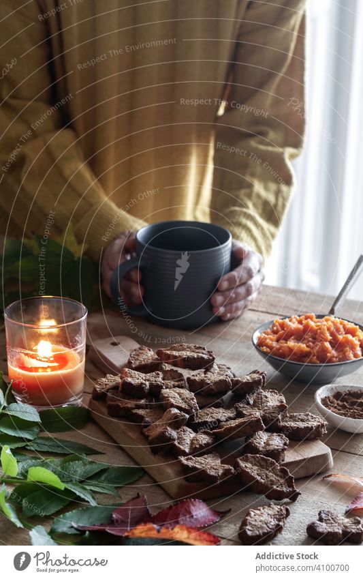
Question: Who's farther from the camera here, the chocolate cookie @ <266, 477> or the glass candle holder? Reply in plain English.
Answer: The glass candle holder is farther.

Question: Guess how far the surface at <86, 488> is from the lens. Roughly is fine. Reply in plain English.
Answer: The camera is 77 centimetres from the surface at <86, 488>.

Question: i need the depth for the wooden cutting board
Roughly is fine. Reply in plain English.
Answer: 79 centimetres or so.

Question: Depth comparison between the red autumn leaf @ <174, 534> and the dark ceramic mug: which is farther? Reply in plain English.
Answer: The dark ceramic mug is deeper.

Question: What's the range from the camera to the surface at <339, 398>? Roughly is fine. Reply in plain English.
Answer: Approximately 88 centimetres.

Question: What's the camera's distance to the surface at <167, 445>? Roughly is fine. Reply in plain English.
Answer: I'd say 80 centimetres.

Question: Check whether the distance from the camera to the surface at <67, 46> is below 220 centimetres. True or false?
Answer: True.

